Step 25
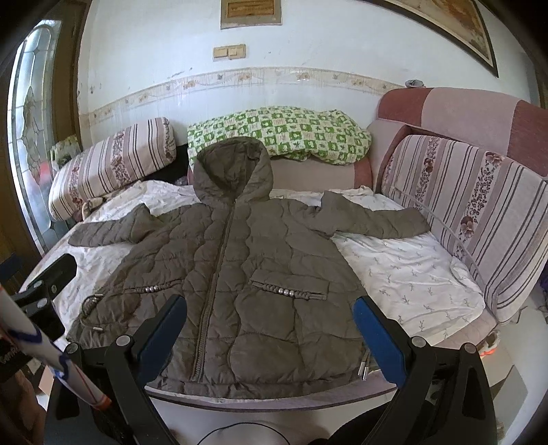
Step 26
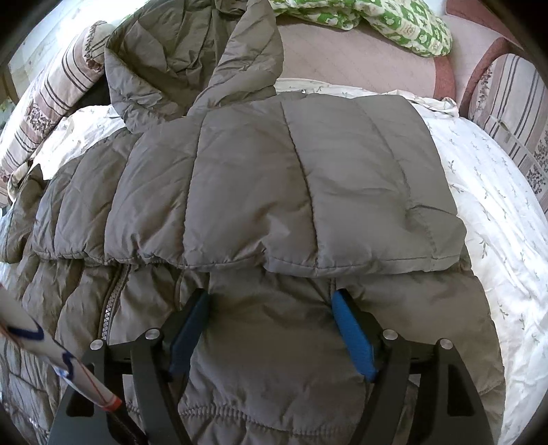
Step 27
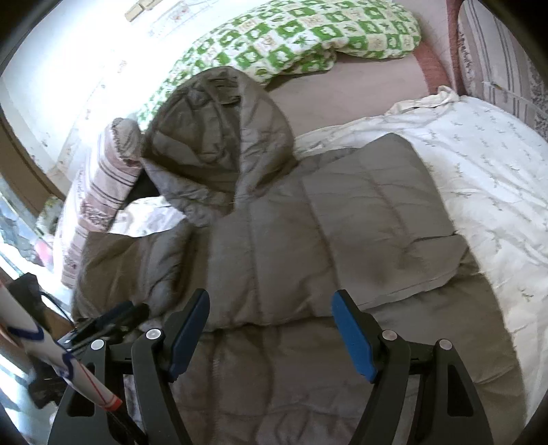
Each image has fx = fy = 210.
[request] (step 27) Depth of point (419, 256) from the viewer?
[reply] Estimated at 13.6 centimetres.
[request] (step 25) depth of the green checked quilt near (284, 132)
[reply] Looks like 71.3 centimetres.
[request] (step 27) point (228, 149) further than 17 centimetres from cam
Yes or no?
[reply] yes
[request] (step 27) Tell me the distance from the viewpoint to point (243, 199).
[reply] About 32.5 centimetres.
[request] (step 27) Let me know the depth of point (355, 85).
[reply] Around 33.1 centimetres.
